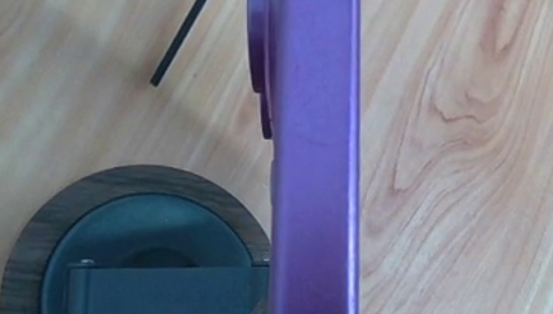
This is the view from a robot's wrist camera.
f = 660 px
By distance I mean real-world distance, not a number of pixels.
pixel x=332, y=292 → pixel x=305, y=105 length - 2.2 centimeters.
which nearer pixel x=332, y=292 vs pixel x=84, y=65 - Pixel x=332, y=292.
camera depth of pixel x=515, y=116 - 29.4 centimeters.
